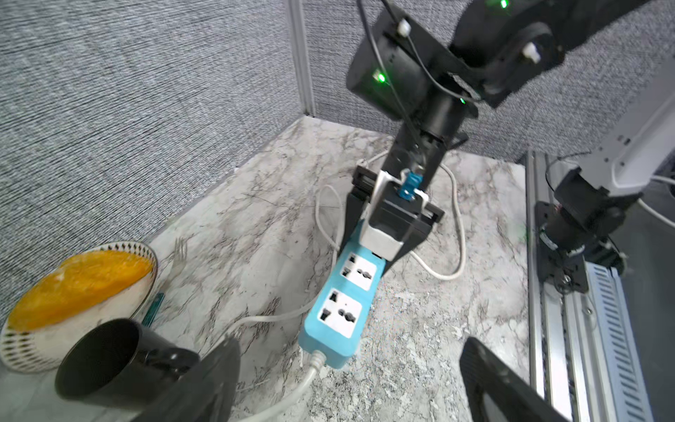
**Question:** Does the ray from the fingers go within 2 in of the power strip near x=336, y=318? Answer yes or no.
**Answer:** No.

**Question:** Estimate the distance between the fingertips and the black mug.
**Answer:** 15.0 in.

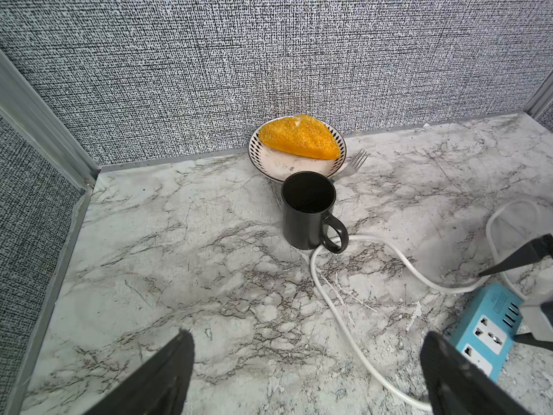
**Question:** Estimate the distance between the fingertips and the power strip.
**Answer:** 12.4 in.

